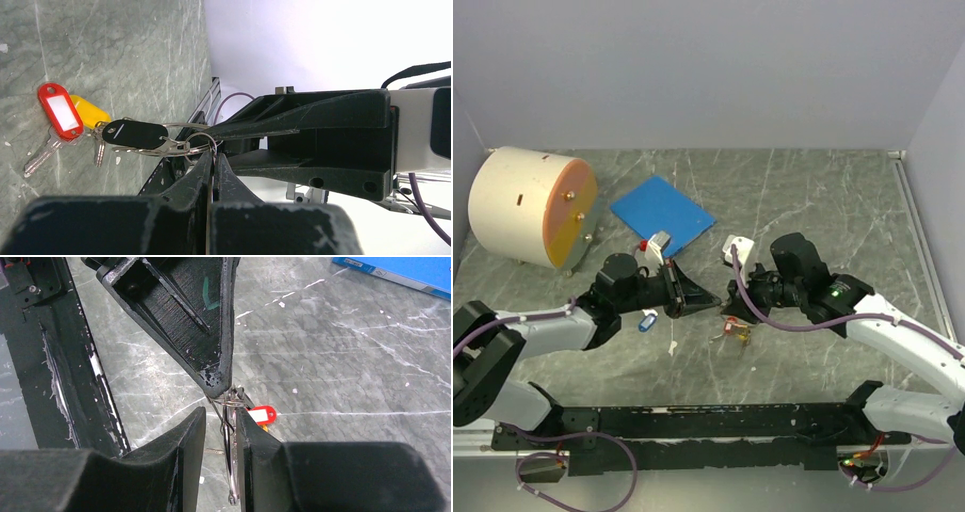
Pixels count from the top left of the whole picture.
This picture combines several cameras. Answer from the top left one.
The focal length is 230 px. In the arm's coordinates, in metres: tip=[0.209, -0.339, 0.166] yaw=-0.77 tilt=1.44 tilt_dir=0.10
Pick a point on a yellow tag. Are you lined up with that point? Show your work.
Yellow tag: pixel (91, 111)
Spot straight below the gripper: (30, 147)
Error right in the picture ≈ 0.046 m
Error up in the picture ≈ 0.030 m
Picture right, in the arm's axes = (cos(yaw), sin(yaw)) = (cos(-0.77), sin(-0.77)) = (0.718, -0.696)
Picture up, in the arm's axes = (-sin(yaw), cos(yaw)) = (0.696, 0.718)
Move = error right × picture right + error up × picture up = 0.046 × (0.718, -0.696) + 0.030 × (0.696, 0.718) = (0.054, -0.010) m
Target = tip + move = (0.209, -0.339) + (0.054, -0.010) = (0.263, -0.349) m
Length of the move = √(0.054² + (-0.010)²) = 0.055 m
Lined up (within 0.02 m)? 0.055 ≥ 0.02, so no
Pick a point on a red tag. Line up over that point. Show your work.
Red tag: pixel (60, 110)
Spot straight below the gripper: (30, 147)
Error right in the picture ≈ 0.015 m
Error up in the picture ≈ 0.030 m
Picture right, in the arm's axes = (cos(yaw), sin(yaw)) = (cos(-0.77), sin(-0.77)) = (0.718, -0.696)
Picture up, in the arm's axes = (-sin(yaw), cos(yaw)) = (0.696, 0.718)
Move = error right × picture right + error up × picture up = 0.015 × (0.718, -0.696) + 0.030 × (0.696, 0.718) = (0.032, 0.011) m
Target = tip + move = (0.209, -0.339) + (0.032, 0.011) = (0.241, -0.328) m
Length of the move = √(0.032² + 0.011²) = 0.034 m
Already lined up (within 0.02 m)? 0.034 ≥ 0.02, so no
